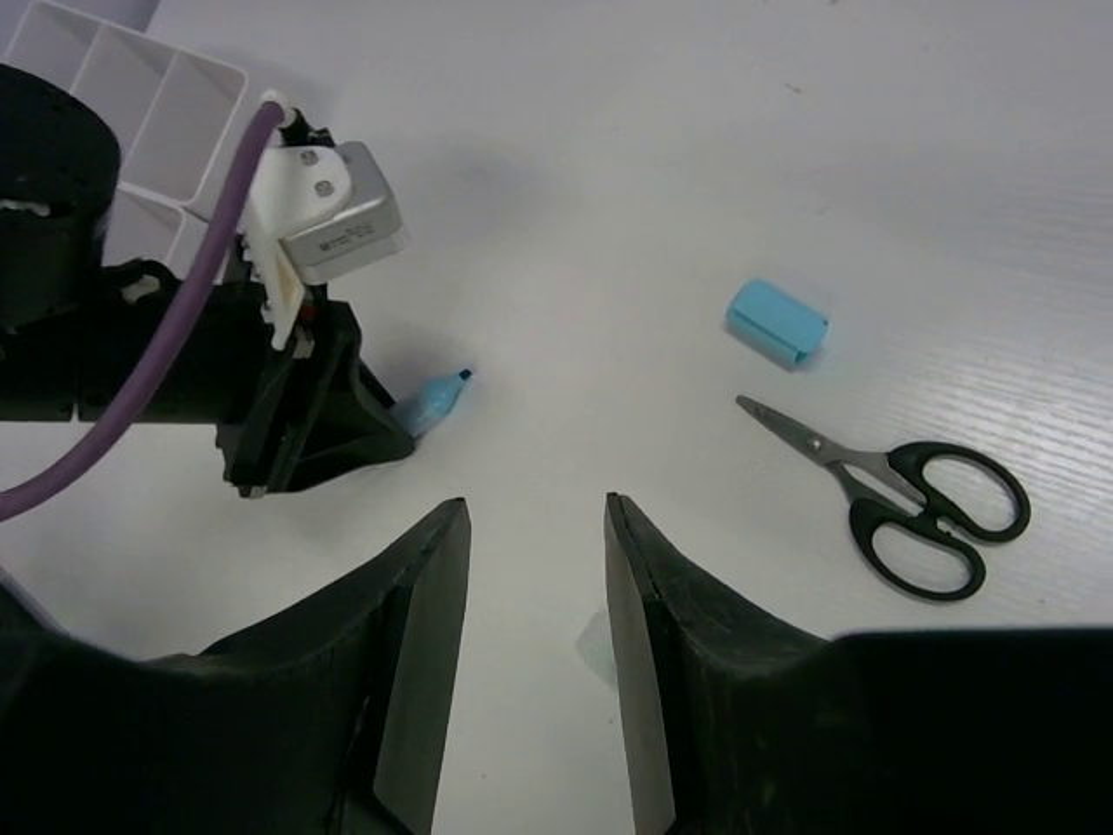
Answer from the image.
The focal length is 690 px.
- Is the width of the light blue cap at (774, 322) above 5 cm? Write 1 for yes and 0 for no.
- 0
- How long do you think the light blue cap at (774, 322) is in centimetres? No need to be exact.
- It comes to about 4 cm.
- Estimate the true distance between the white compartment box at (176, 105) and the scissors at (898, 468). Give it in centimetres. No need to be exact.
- Roughly 47 cm.
